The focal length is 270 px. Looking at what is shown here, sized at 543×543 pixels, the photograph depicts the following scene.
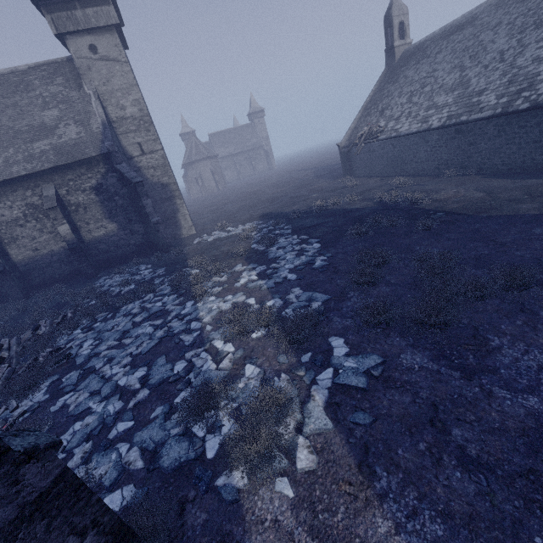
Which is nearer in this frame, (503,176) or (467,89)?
(503,176)

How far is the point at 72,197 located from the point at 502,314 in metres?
21.5

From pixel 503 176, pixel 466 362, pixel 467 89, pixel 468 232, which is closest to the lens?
pixel 466 362

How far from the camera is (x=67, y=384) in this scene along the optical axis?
7289 millimetres

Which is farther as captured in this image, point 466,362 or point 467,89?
point 467,89

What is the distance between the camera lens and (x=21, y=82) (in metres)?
17.1

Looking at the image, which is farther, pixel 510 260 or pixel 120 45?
pixel 120 45

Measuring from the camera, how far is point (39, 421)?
6035 millimetres

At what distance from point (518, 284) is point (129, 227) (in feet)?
65.8

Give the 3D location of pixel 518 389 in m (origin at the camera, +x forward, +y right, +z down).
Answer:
(4.04, 3.68, 1.76)

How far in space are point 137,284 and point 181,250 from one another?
3784mm

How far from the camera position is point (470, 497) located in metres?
3.11

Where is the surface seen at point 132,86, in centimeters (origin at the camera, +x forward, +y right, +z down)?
(1819, -929, -1242)

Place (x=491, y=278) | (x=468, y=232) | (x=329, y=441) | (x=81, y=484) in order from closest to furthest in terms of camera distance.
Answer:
(x=81, y=484), (x=329, y=441), (x=491, y=278), (x=468, y=232)

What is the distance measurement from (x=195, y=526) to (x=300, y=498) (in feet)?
4.74

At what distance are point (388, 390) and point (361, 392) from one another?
17.6 inches

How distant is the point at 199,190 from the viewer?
2361 inches

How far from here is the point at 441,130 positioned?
1656 cm

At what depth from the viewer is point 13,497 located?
90.5 inches

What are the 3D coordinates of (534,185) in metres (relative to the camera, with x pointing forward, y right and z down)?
(11.38, 11.01, -3.61)

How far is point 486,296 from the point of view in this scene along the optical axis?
5.94 meters

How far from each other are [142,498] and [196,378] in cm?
246

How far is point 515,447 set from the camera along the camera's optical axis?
3.42 meters
